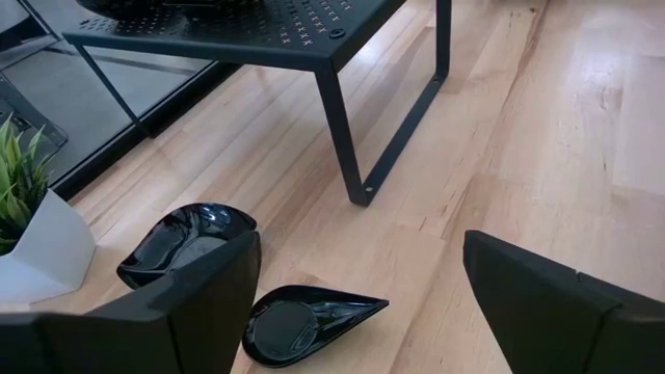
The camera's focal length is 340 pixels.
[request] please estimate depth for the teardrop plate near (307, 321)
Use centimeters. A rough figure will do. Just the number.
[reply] 22
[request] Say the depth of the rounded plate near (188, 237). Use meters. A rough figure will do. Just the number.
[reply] 0.27
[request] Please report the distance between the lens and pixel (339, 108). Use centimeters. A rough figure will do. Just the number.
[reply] 21
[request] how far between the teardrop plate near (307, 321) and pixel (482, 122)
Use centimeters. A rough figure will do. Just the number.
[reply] 24
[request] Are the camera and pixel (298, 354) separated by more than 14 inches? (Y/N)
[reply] N.
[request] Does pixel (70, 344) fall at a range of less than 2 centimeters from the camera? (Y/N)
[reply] N.
